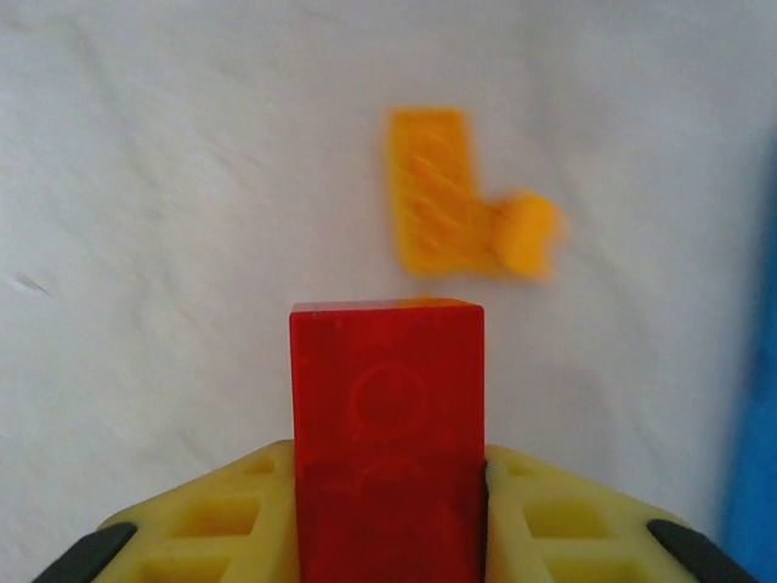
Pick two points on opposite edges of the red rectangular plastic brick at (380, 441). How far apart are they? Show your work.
Actual size ≈ 3.0 cm
Endpoints: (295, 443), (484, 440)
Size in the image = √((484 − 295)² + (443 − 440)²) = 189 px
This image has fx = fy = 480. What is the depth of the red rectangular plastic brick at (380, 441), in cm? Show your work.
Distance = focal length × actual size / size in the image = 480 × 3.0 / 189 = 7.6 cm
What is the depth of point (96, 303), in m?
0.169
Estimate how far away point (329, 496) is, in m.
0.074
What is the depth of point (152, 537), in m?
0.060
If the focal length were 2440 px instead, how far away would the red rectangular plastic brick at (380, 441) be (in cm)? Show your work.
Distance = focal length × actual size / size in the image = 2440 × 3.0 / 189 = 38.7 cm
